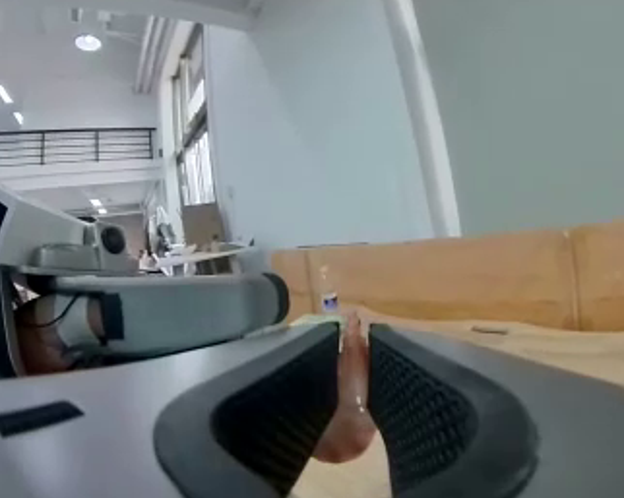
Query: Compared with pixel column 477, row 103, is the held shrimp seen at column 349, row 396 closer to the camera?
A: Yes
B: No
Result: A
Query: How far back from the lens is pixel column 572, row 357?
A: 0.517 m
B: 0.892 m
C: 1.540 m
D: 2.659 m
Result: A
Query: What's the z-distance of pixel column 353, row 305 from the camera?
A: 1.371 m
B: 0.802 m
Result: A
Query: Seen from the camera, which is farther off, pixel column 547, row 295 or pixel column 280, row 47?
A: pixel column 280, row 47
B: pixel column 547, row 295
Result: A
Query: What is the depth value of pixel column 121, row 214?
A: 2.982 m
B: 6.373 m
Result: B
Query: Pixel column 353, row 305 and the held shrimp seen at column 349, row 396: distance?
A: 1.286 m
B: 0.657 m
Result: A
Query: Where along the depth axis is pixel column 216, row 330, counting from the camera?
A: 0.038 m
B: 0.069 m
C: 0.225 m
D: 0.124 m
Result: D
